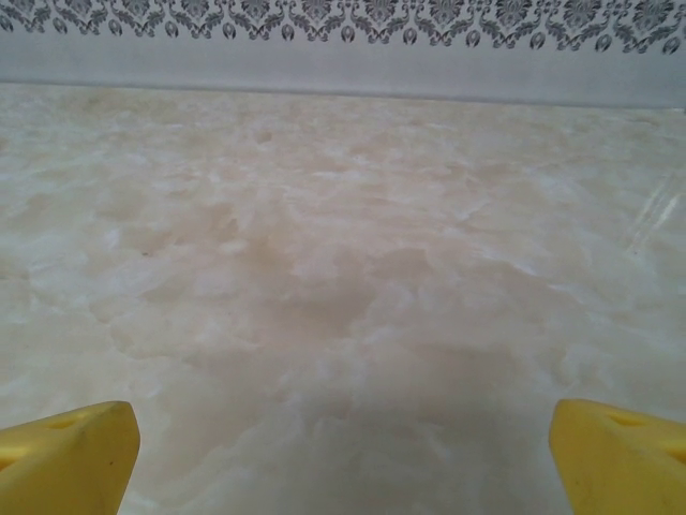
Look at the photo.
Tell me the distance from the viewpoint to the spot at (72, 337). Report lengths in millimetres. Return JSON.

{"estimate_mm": 216}

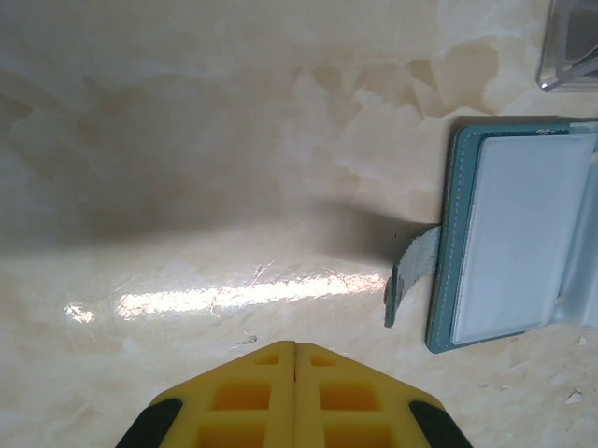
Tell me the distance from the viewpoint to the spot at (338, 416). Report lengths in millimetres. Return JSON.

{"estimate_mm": 60}

